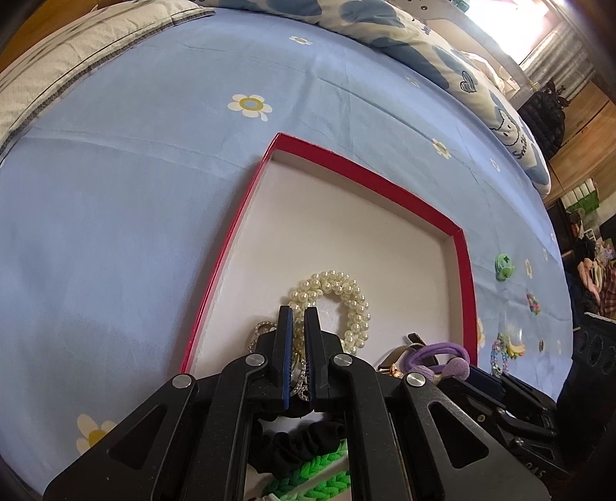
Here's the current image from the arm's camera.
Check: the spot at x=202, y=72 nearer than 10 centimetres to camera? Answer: No.
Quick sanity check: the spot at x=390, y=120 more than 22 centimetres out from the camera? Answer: Yes.
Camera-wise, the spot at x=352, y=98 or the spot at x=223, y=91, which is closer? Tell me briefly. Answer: The spot at x=223, y=91 is closer to the camera.
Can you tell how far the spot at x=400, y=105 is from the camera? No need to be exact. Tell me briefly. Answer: Roughly 34 centimetres.
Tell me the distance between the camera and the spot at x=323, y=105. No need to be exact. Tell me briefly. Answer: The camera is 25 centimetres from the spot at x=323, y=105.
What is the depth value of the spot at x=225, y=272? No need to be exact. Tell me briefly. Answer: Roughly 14 centimetres.
